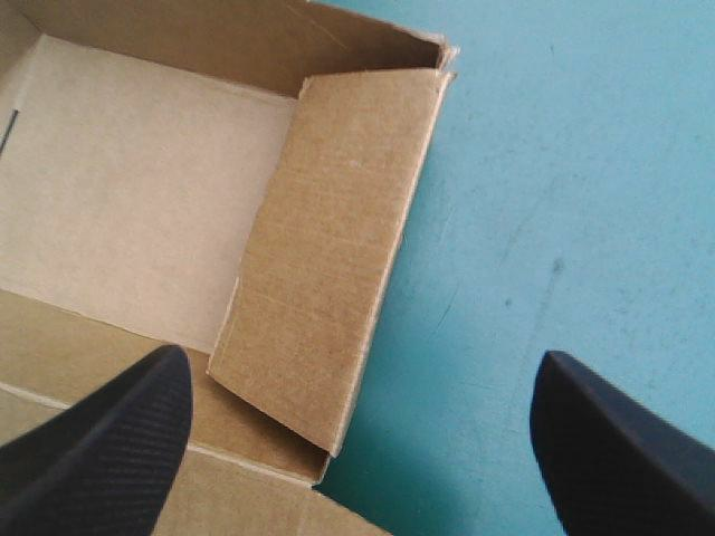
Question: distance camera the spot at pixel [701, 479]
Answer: It's roughly 7.3 cm from the lens.

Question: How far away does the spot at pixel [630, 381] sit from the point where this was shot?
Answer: It's 32.6 cm away.

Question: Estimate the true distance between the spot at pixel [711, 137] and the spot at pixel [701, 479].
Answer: Around 33.8 cm.

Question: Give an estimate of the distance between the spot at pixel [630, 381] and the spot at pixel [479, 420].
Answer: Estimated: 9.1 cm.

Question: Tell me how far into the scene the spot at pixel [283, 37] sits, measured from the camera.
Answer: 30.0 cm from the camera.

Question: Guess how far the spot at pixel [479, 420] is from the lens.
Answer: The spot at pixel [479, 420] sits about 32.9 cm away.

